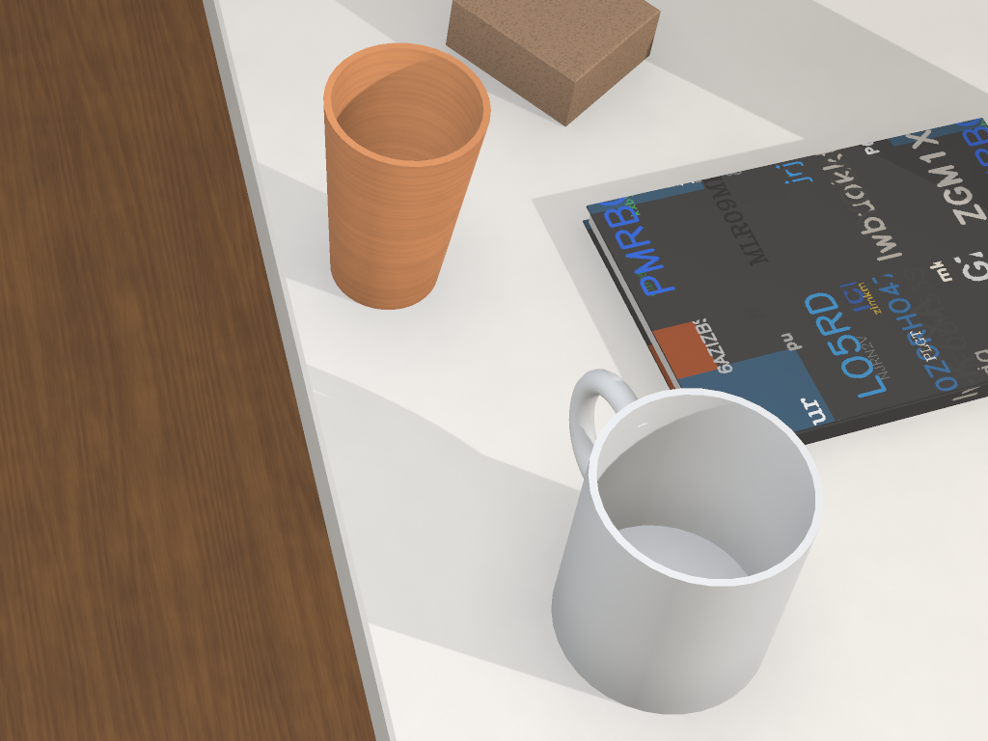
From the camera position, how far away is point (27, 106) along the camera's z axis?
87.42 inches

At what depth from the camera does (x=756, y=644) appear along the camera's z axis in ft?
2.932

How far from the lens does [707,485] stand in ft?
3.069

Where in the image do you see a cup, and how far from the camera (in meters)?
[391, 197], 0.947 meters

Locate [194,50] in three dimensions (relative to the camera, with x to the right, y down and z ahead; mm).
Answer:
(-284, -303, 2289)

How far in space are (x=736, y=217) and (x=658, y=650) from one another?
249 millimetres

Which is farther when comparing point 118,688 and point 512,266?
point 118,688

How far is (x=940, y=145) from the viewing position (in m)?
1.099

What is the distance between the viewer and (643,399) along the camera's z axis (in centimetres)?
88.7

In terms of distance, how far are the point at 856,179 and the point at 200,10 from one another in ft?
4.414

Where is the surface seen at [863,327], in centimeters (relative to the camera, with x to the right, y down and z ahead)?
(15.7, -1.8, 102.8)

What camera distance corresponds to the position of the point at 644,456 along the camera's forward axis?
3.016ft

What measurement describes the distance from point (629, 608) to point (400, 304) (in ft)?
0.670

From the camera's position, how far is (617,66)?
1.098 m

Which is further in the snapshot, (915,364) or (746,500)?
(915,364)

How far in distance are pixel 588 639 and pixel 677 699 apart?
42 millimetres

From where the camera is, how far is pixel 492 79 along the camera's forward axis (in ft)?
3.621

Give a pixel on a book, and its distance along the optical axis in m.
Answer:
[817,280], 1.041 m

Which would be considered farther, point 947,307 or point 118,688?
point 118,688
